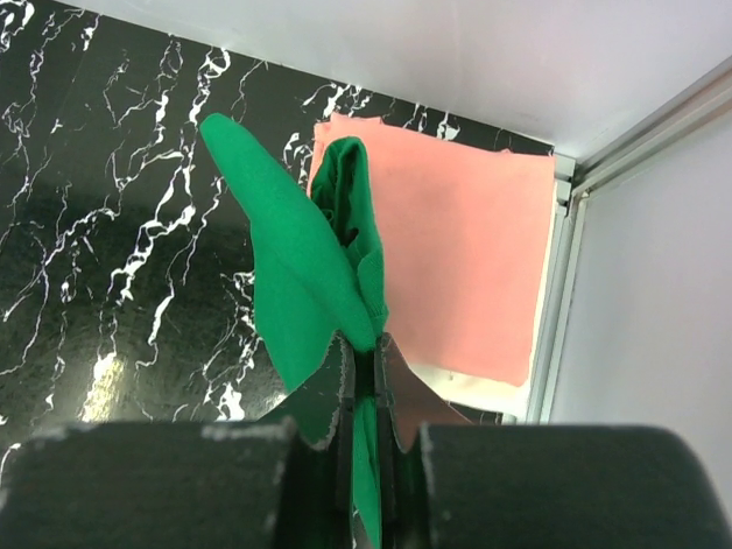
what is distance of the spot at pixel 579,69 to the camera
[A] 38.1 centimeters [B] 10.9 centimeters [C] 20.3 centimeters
[A]

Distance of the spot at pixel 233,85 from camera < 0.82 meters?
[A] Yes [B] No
[A]

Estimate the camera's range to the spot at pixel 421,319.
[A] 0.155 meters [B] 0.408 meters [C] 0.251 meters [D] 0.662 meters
[B]

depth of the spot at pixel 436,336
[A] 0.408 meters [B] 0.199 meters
[A]

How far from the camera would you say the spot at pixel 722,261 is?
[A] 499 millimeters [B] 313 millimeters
[B]

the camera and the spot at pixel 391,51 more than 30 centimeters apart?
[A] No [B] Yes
[B]

